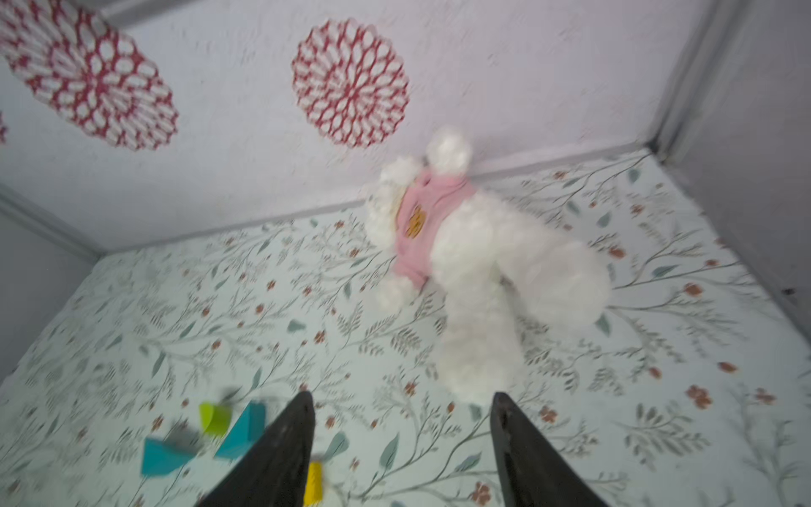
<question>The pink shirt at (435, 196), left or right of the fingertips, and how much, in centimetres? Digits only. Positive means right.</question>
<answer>+3.8</answer>
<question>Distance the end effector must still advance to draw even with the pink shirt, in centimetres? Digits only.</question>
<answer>27.8</answer>
